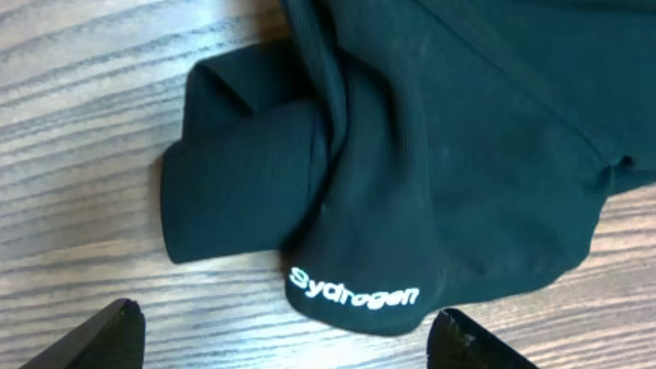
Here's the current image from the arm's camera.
In which lateral direction, left or right, does the black fabric @ (522,67) sit relative to the gripper?
Answer:
Right.
What's the approach-axis offset to the black fabric @ (522,67) from the fingertips?
Answer:
0.137 m.
up or down, tool frame, gripper line to the black fabric @ (522,67), how far
Answer:
Up 0.012 m.
